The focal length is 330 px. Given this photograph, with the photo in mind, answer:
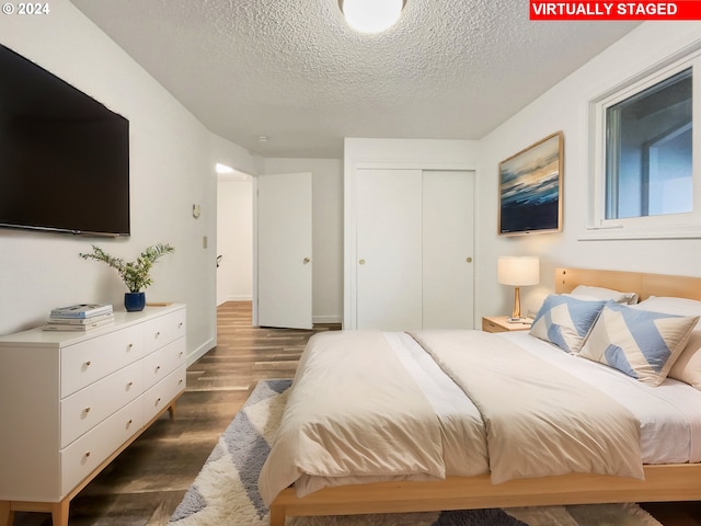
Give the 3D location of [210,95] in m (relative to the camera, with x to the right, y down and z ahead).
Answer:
(-1.18, -1.42, 2.77)

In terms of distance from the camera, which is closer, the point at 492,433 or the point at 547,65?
the point at 492,433

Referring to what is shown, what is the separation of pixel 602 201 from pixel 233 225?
622 cm

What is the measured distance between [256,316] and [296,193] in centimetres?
184

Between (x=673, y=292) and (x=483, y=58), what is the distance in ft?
5.94

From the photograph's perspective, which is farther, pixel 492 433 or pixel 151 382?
pixel 151 382

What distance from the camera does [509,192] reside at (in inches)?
130

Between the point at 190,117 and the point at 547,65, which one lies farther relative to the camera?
the point at 190,117

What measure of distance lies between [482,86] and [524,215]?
1.20 metres

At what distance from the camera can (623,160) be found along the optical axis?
2.17m

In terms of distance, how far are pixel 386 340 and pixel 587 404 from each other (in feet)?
3.57

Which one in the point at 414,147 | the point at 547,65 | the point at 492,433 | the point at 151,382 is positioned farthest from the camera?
the point at 414,147

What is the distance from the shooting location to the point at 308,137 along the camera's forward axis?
3.86 m

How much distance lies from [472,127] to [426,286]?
6.11 feet

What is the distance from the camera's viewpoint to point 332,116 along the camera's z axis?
3.22 m

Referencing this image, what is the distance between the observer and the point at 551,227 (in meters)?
2.68

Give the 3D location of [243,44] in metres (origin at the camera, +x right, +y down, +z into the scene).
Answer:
(-0.68, -1.39, 2.08)

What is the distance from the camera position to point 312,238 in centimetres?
493

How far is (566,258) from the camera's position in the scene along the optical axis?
2.56m

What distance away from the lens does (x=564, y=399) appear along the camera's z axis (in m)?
1.25

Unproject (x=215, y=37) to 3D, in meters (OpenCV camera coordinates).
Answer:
(-0.84, -1.39, 2.02)

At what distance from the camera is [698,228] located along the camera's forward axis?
5.27 ft

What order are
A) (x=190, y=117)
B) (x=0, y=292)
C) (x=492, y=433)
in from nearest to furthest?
(x=492, y=433)
(x=0, y=292)
(x=190, y=117)
